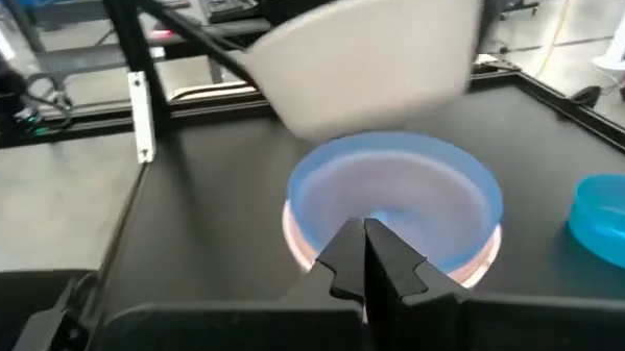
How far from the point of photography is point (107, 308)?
0.35m

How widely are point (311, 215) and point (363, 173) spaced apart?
0.08m

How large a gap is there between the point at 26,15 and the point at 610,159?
3557mm

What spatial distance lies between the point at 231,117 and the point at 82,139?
11.02 inches

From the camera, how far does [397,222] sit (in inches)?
12.92

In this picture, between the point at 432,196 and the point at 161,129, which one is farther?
the point at 161,129

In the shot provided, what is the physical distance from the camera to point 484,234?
0.830 feet

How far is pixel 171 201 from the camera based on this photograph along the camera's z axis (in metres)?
0.48

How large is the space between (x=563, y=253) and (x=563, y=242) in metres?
0.02

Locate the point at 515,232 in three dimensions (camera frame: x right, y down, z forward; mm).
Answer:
(232, 65, 376)

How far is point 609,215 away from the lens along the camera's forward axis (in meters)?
0.38

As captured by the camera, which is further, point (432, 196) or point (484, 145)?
point (484, 145)

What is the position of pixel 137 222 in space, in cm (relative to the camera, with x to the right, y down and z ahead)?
(-23.1, 6.2, 45.0)

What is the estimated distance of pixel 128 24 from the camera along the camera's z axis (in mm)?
542

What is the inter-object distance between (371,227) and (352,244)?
0.047 ft

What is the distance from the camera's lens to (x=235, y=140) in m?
0.62

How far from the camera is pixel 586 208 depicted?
0.39 m

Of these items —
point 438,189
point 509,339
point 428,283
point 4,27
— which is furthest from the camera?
point 4,27

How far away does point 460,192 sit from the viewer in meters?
0.31

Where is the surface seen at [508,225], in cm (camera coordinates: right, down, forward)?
(23.0, 5.9, 38.7)

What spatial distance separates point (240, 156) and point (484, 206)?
1.298ft

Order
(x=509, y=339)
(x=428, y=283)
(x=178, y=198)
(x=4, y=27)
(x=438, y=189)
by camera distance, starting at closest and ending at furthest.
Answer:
1. (x=509, y=339)
2. (x=428, y=283)
3. (x=438, y=189)
4. (x=178, y=198)
5. (x=4, y=27)

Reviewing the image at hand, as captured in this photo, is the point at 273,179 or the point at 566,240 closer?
the point at 566,240
